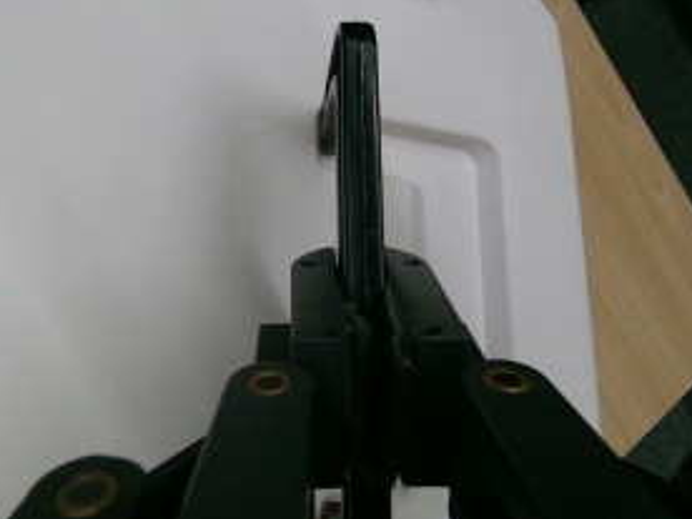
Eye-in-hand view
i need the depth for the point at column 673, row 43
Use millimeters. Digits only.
1409
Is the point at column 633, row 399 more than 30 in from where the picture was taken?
no
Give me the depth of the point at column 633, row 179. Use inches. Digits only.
14.3
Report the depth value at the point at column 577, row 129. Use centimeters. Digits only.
35.3
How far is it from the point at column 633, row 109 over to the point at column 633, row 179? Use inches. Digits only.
2.0
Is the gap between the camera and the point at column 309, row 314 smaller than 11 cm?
yes
